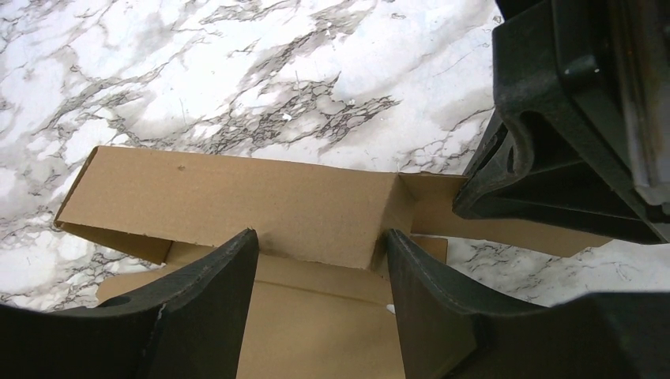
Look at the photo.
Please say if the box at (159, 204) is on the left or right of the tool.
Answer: left
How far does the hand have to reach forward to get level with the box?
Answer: 1 inch
